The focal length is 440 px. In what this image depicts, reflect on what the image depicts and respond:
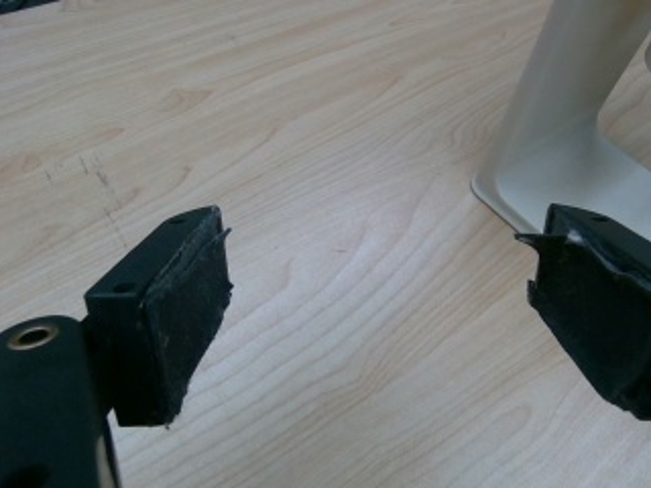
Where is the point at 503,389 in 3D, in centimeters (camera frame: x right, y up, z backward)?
(8.6, -7.0, -20.7)

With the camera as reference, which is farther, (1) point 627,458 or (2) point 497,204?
(2) point 497,204

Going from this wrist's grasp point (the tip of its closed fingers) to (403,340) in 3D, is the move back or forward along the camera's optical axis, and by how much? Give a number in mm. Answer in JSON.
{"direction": "forward", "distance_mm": 114}

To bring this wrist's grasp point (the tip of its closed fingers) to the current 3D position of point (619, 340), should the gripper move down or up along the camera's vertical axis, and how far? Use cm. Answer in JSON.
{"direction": "down", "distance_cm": 2.2}

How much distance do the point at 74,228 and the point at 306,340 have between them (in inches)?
5.87

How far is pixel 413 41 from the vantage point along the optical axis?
0.370 meters

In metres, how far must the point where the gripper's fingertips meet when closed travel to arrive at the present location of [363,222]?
0.156

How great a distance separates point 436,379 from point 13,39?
0.402 metres

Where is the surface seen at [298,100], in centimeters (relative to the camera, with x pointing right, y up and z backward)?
(-1.9, 10.5, -32.5)

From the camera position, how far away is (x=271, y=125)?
1.016 ft

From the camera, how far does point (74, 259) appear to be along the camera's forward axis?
248mm

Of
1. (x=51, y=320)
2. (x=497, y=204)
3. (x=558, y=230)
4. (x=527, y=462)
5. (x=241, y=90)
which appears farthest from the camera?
(x=241, y=90)

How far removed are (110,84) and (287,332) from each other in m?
0.238

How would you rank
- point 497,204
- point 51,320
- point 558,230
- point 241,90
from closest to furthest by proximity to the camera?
point 51,320, point 558,230, point 497,204, point 241,90

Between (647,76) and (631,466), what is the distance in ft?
1.040

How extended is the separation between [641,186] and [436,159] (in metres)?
0.131

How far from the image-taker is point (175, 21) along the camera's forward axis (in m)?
0.380

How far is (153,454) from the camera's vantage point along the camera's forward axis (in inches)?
7.60

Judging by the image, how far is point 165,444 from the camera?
195 mm

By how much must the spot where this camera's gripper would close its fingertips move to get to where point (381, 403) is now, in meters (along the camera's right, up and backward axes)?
(0.014, -0.079, -0.097)

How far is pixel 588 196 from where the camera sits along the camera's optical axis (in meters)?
0.261

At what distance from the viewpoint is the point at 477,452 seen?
0.628 ft

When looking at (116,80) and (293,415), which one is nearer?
(293,415)

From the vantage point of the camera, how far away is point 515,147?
0.246 metres

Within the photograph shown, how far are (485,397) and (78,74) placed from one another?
0.353 metres

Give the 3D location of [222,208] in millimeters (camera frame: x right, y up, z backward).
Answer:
(-61, 21, -268)

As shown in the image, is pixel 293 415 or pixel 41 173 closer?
pixel 293 415
